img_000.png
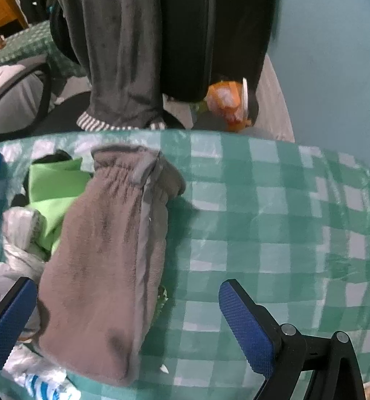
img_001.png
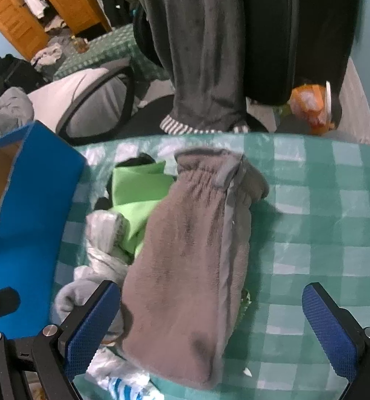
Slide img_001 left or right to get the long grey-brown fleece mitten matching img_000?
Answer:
left
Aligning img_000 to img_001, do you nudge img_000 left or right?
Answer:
right
